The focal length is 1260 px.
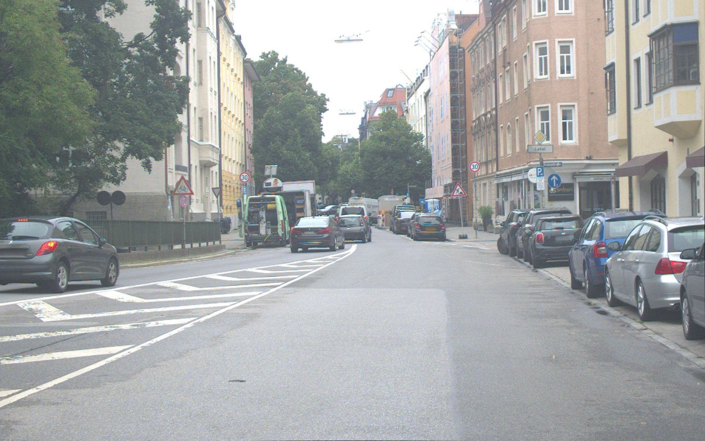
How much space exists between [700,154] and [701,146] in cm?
27

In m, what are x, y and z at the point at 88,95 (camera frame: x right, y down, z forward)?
(-7.81, -3.56, 37.50)

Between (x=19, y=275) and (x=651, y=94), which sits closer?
(x=19, y=275)

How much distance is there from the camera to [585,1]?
65788 mm

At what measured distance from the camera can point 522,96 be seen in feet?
262

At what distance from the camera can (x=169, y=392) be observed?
1054cm

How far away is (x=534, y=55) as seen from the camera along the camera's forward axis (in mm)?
72854

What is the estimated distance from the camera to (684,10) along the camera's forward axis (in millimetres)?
38617

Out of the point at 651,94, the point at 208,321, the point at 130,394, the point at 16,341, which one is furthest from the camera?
the point at 651,94

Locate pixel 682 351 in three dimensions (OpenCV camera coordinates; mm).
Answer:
(3656, 1483, 13861)

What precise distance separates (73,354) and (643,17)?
38.1 meters

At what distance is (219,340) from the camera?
590 inches

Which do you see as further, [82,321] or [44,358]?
[82,321]

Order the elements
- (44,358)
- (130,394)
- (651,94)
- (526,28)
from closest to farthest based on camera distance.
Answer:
(130,394)
(44,358)
(651,94)
(526,28)

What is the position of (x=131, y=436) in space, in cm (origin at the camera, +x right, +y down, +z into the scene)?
(-147, 148, 849)

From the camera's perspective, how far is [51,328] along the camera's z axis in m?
16.5

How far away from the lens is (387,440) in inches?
331

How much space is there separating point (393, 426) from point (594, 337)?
707 centimetres

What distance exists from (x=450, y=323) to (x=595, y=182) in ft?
166

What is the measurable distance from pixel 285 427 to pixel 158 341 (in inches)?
240

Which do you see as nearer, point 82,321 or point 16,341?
point 16,341

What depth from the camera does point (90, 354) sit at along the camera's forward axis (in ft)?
44.2

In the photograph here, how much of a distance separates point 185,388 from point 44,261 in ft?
43.1
